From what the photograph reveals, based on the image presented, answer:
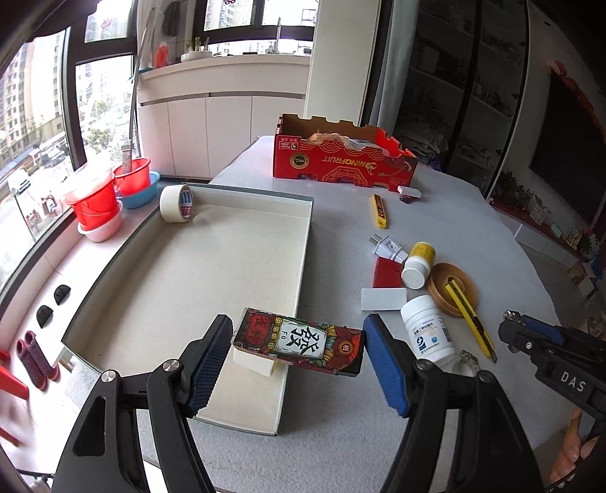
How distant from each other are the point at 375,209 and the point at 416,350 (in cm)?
25.2

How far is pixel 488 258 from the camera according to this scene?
33.0 cm

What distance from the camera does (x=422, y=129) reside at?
38.87 inches

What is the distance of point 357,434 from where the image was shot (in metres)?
0.143

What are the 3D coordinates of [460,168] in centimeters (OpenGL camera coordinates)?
(112.6, 61.8, -122.4)

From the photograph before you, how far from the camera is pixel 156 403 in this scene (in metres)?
0.052

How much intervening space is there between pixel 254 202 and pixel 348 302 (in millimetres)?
194

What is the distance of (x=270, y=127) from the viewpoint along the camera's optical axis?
1.103 metres

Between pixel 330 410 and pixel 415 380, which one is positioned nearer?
pixel 415 380

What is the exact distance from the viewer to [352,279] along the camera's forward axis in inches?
10.37

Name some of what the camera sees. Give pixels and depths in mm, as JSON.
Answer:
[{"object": "cream-lined tray", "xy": [211, 265], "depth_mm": 249}, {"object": "masking tape roll", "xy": [176, 204], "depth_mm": 262}]

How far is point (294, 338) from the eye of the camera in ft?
0.360

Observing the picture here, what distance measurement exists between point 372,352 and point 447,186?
65.0 cm

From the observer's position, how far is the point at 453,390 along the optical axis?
60mm

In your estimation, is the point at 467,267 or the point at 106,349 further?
the point at 467,267

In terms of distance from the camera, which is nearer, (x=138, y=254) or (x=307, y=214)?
(x=138, y=254)

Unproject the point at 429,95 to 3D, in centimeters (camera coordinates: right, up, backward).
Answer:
(80.8, 99.9, -98.8)

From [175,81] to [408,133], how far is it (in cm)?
135.7
